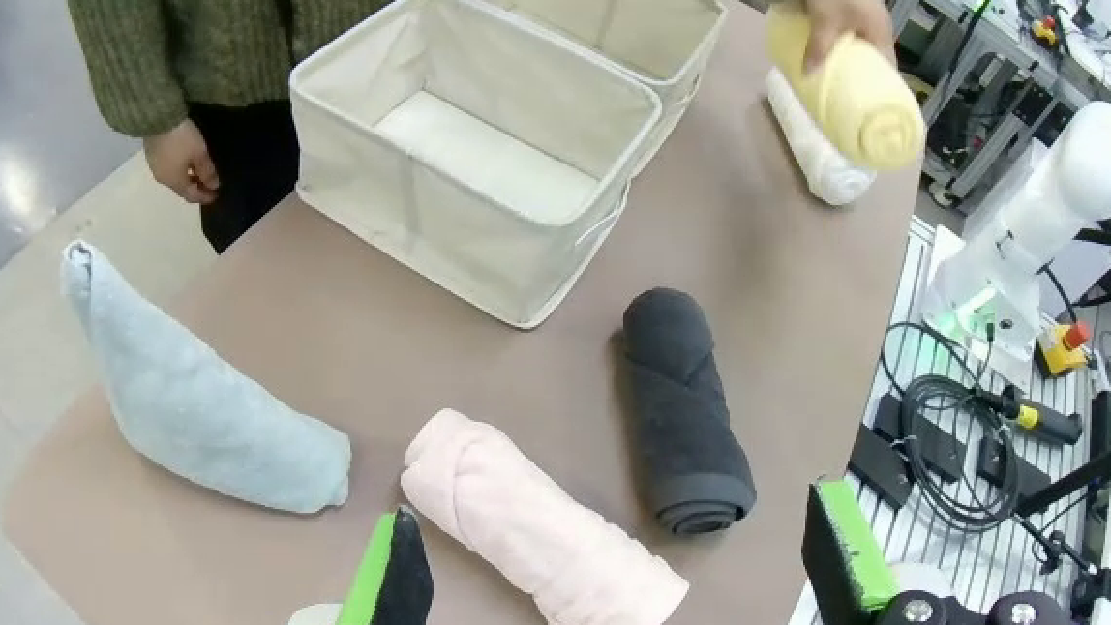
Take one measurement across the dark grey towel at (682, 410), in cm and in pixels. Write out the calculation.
Real size ≈ 7.4 cm
Endpoints: (634, 422), (724, 400)
Apparent size = √((724 - 634)² + (422 - 400)²) = 93 px
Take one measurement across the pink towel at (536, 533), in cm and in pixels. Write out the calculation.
Real size ≈ 7.1 cm
Endpoints: (503, 575), (567, 495)
Apparent size = √((567 - 503)² + (575 - 495)²) = 102 px
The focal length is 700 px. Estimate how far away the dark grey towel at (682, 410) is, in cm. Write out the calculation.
Distance = focal length × real size / apparent size = 700 × 7.4 / 93 = 55.7 cm
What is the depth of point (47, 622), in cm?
105.5
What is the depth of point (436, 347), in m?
0.60
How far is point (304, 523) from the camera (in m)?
0.50
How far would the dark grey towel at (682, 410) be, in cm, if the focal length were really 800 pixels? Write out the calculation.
Distance = focal length × real size / apparent size = 800 × 7.4 / 93 = 63.7 cm
